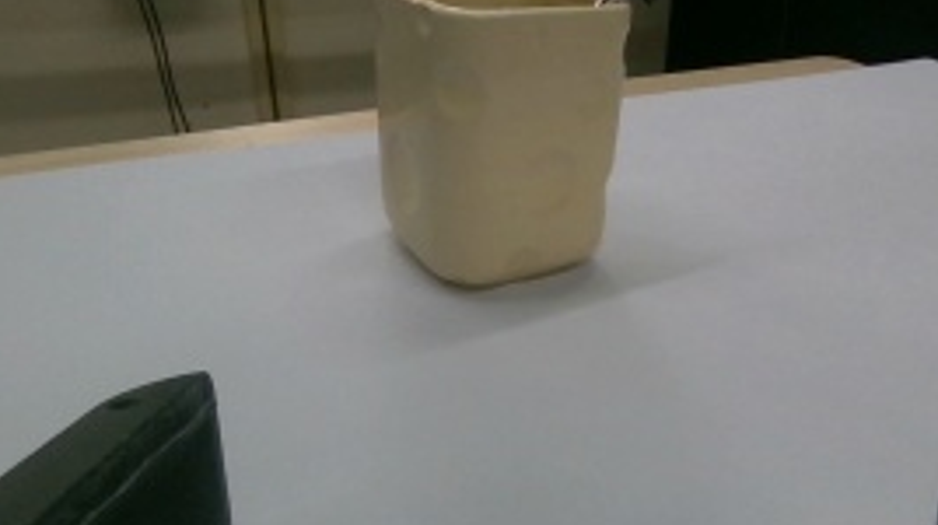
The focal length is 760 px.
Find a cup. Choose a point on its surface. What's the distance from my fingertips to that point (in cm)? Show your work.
Where the fingertips would meet: at (573, 400), depth: about 11.4 cm
Cup: at (498, 64), depth: about 25.8 cm
Ahead = object depth - fingertip depth = 25.8 - 11.4 = 14.4 cm
Right of the fingertips: about -1.3 cm
Down from the fingertips: about -10.5 cm
Total distance = sqrt(ahead^2 + right^2 + down^2) = sqrt(14.4^2 + (-1.3)^2 + (-10.5)^2) = 17.9 cm
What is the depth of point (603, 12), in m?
0.268
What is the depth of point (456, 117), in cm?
26.7
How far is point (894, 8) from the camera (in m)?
1.239
